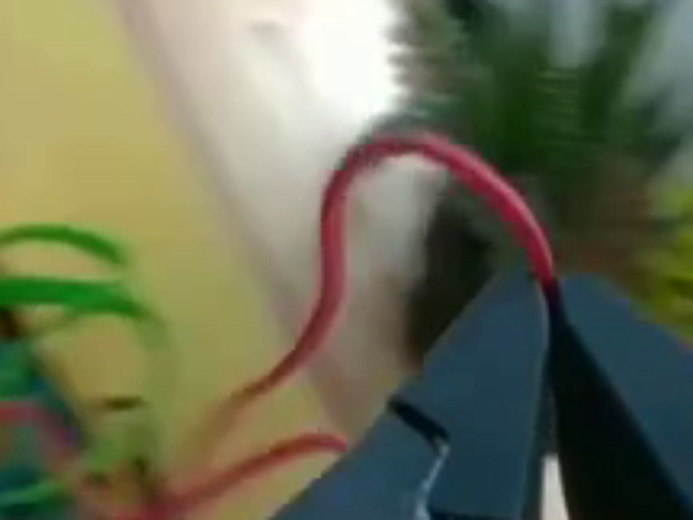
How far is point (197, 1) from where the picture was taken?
348mm

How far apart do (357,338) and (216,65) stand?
3.90 inches

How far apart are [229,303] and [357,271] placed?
0.108 meters

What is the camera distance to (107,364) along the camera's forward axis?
235mm

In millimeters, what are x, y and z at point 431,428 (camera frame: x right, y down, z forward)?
(6, 11, 72)

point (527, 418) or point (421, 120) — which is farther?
point (421, 120)

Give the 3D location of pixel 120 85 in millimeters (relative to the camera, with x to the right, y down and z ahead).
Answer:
(-49, -38, 232)

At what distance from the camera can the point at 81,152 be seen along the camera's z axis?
9.53 inches

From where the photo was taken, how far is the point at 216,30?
0.346 metres

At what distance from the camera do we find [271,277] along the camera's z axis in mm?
308

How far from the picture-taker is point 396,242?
0.341m

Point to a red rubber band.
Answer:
(457, 158)

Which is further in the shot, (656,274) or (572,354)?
(656,274)

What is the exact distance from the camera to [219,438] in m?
0.228

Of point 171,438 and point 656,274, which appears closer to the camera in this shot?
point 171,438

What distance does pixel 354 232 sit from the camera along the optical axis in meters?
0.334

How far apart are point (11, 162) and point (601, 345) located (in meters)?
0.198

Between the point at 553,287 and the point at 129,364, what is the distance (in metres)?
0.147
